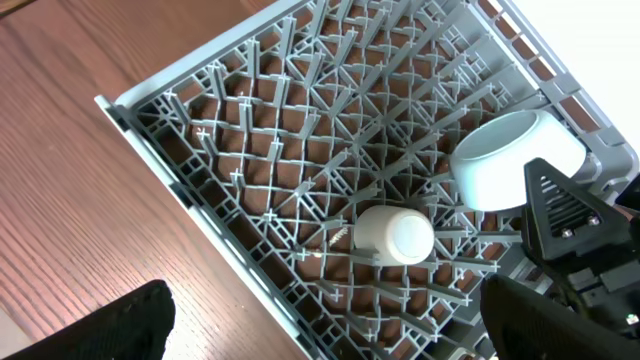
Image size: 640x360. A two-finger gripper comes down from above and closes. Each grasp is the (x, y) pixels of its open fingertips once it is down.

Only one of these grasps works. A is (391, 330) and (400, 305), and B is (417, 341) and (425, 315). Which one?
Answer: B

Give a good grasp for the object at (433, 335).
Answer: [[415, 340], [427, 315]]

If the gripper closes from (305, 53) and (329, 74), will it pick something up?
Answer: Yes

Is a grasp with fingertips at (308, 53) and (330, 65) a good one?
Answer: Yes

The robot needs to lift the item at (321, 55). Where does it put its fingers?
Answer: [[303, 62], [326, 73]]

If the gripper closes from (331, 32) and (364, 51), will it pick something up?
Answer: Yes

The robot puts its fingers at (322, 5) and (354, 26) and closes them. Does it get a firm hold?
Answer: No

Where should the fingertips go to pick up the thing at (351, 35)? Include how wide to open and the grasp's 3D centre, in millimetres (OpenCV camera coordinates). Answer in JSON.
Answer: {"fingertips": [[335, 39], [356, 51]], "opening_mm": 34, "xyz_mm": [34, -190, 458]}

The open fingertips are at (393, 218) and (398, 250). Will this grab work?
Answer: No

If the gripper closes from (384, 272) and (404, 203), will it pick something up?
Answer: Yes

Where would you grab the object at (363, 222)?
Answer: [[393, 274], [394, 197]]

